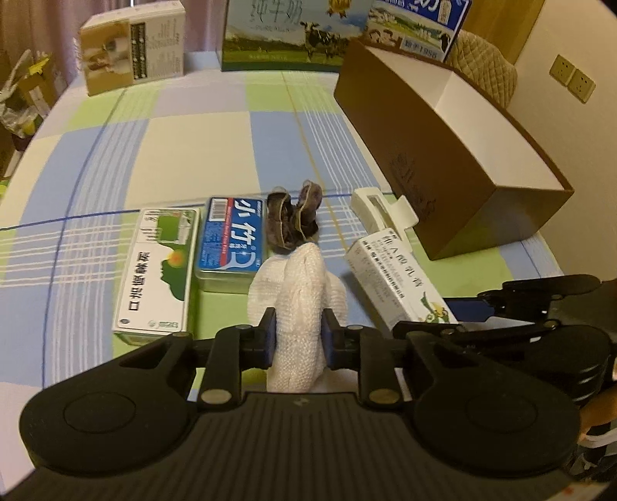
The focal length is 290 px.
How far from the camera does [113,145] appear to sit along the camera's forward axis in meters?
0.293

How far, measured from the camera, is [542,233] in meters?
0.736

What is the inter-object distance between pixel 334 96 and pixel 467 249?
1.096 ft

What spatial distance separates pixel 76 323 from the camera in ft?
0.581

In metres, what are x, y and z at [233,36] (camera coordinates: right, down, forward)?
(-0.119, -0.360, 0.389)

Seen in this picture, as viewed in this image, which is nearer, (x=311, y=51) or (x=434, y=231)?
(x=434, y=231)

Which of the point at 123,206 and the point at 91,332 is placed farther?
the point at 123,206

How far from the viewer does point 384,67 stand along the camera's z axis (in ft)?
1.000

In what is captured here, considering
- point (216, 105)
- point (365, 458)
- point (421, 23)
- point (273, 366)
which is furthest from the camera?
point (421, 23)

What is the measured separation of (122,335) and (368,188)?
0.871 feet

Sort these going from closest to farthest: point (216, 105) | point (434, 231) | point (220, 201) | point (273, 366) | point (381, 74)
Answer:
point (273, 366), point (220, 201), point (434, 231), point (381, 74), point (216, 105)

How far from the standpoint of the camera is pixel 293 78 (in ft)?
1.548

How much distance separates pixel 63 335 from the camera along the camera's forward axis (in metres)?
0.168

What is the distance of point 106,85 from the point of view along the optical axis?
344 mm

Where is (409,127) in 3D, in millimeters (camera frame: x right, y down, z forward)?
(120, -133, 288)

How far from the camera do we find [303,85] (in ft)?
1.517

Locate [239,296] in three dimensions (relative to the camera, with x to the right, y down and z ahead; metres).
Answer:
(-0.051, 0.041, 0.227)

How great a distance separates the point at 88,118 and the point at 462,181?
1.632ft

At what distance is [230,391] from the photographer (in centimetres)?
6.3

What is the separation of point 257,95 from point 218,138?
0.135m

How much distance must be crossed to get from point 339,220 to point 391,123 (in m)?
0.143

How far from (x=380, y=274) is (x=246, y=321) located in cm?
10.7

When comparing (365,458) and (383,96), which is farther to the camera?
(383,96)
